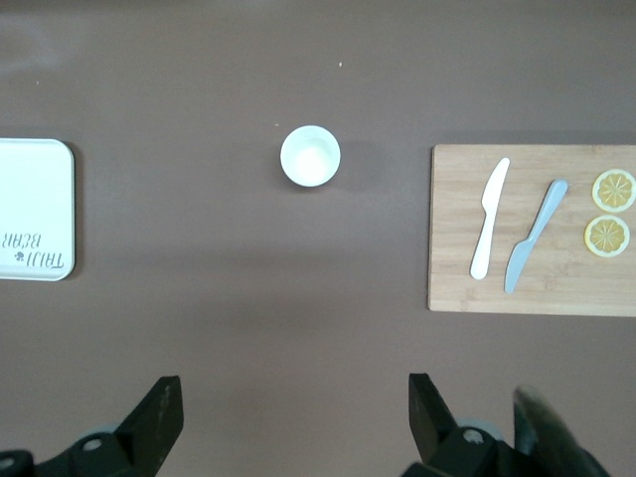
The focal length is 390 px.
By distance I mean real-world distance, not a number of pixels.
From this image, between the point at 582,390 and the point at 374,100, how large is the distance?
20.55 inches

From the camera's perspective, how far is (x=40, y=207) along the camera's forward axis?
1.978 ft

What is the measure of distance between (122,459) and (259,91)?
1.802 feet

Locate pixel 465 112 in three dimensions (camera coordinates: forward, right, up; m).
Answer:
(0.549, 0.208, 0.183)

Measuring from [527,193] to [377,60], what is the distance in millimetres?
285

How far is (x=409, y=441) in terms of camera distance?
0.582m

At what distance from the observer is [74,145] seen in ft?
1.955

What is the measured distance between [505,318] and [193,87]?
0.577 meters

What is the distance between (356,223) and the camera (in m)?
0.570

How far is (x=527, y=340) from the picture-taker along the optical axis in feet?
1.838

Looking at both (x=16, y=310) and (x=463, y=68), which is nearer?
(x=463, y=68)

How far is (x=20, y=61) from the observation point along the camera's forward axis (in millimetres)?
594

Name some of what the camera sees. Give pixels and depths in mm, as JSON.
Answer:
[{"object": "table", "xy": [295, 390], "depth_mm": 591}]

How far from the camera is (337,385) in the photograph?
586mm

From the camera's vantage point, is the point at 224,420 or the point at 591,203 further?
the point at 224,420

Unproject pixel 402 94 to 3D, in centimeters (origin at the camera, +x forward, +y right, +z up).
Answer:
(55.4, 11.9, 21.0)

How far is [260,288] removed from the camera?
0.587m
